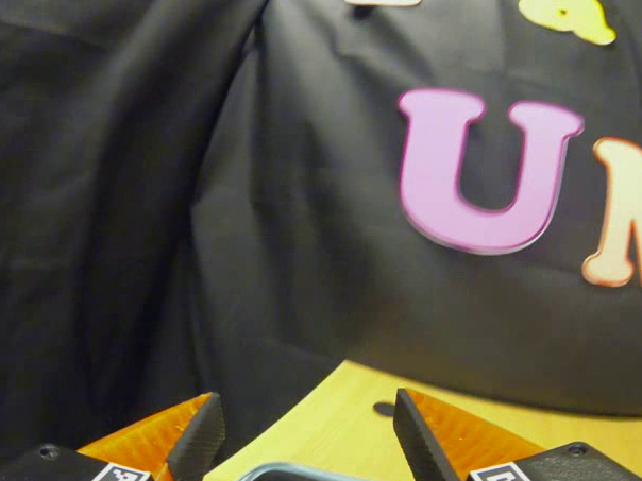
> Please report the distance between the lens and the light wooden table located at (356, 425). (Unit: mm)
435 mm, roughly.
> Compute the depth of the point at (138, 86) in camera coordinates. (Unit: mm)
I'd estimate 501 mm.
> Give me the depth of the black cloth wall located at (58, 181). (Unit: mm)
425 mm, roughly.
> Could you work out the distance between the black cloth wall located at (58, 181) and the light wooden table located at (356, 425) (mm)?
It comes to 640 mm.
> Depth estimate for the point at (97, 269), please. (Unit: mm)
That's 533 mm.
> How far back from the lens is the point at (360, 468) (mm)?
The camera is 337 mm from the point at (360, 468).
